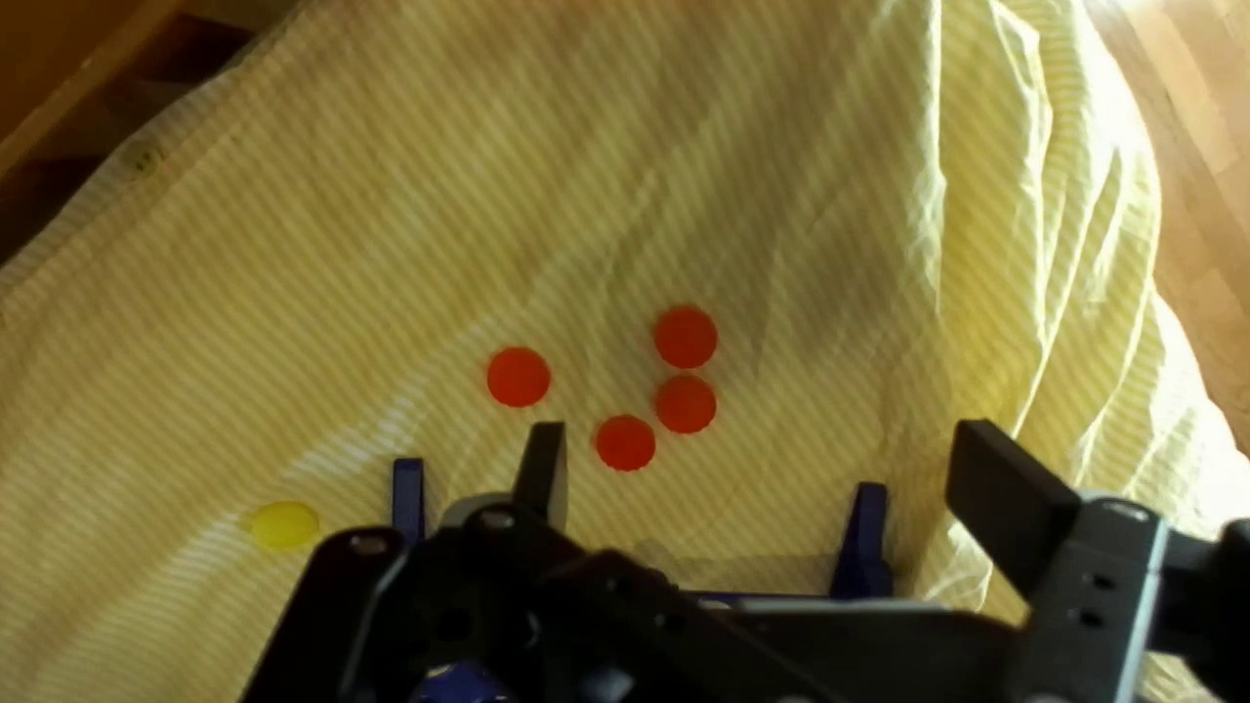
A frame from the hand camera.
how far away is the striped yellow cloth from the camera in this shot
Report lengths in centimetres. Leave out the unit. 33
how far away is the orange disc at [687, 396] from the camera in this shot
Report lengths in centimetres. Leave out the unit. 38
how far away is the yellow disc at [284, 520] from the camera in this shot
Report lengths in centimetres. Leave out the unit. 38
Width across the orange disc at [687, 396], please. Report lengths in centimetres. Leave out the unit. 3
